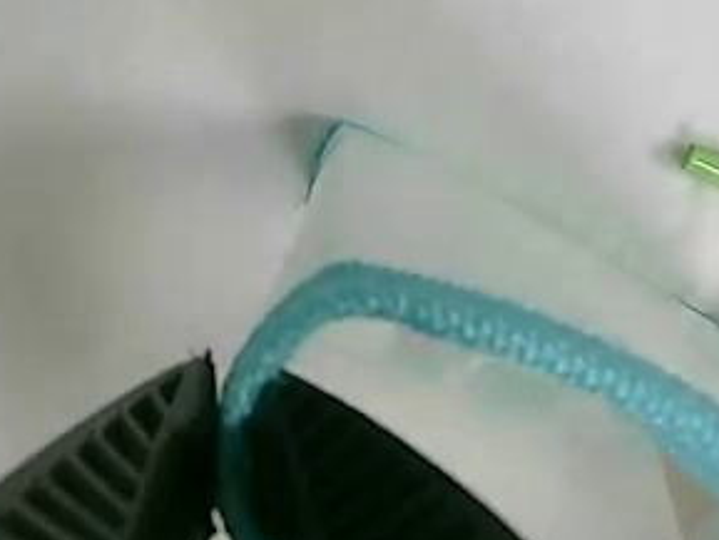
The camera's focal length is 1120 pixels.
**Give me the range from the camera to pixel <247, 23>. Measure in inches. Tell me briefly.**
The camera sees pixel <247, 23> at a depth of 12.0 inches.

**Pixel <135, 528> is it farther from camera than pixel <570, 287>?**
no

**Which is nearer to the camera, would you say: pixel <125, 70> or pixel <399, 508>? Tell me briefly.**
Measured from the camera, the closer of pixel <125, 70> and pixel <399, 508> is pixel <399, 508>.

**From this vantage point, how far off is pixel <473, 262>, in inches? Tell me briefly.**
From the lens, pixel <473, 262> is about 11.5 inches away.

